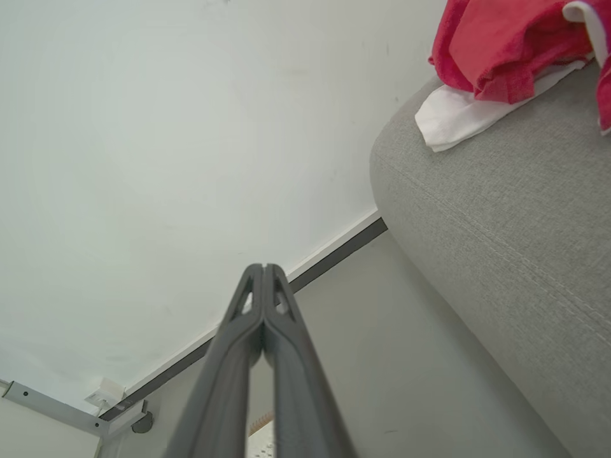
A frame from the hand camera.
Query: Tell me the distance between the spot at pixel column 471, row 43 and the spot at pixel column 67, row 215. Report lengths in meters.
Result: 0.77
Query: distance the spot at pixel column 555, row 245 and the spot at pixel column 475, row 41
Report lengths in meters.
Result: 0.17
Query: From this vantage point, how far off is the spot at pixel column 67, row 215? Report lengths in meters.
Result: 0.64
